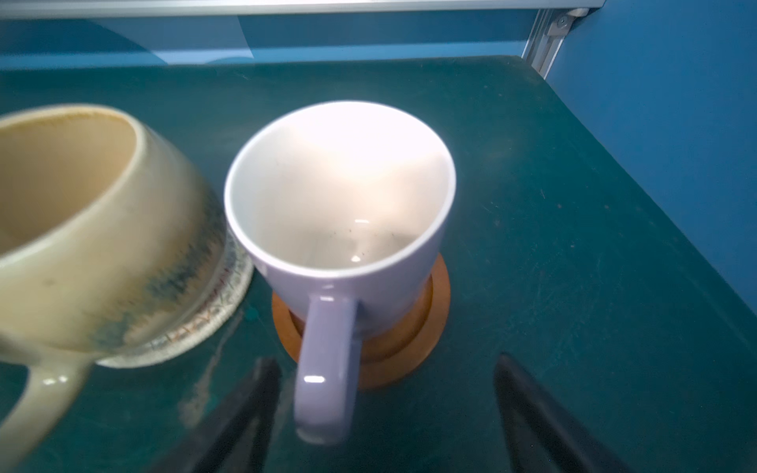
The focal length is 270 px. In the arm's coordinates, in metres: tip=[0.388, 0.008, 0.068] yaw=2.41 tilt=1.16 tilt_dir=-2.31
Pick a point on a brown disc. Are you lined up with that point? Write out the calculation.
Brown disc: pixel (409, 352)
Spot straight below the gripper: (375, 398)
Offset right in the picture ≈ 0.019 m
Offset up in the picture ≈ 0.020 m
Picture right, in the arm's axes = (cos(yaw), sin(yaw)) = (cos(2.41), sin(2.41)) = (-0.744, 0.668)
Picture up, in the arm's axes = (-sin(yaw), cos(yaw)) = (-0.668, -0.744)
Move = offset right × picture right + offset up × picture up = 0.019 × (-0.744, 0.668) + 0.020 × (-0.668, -0.744) = (-0.027, -0.002) m
Goal = tip + move = (0.388, 0.008) + (-0.027, -0.002) = (0.361, 0.006) m
Length of the move = √((-0.027)² + (-0.002)²) = 0.027 m
Lined up (within 0.02 m)? 0.027 ≥ 0.02, so no
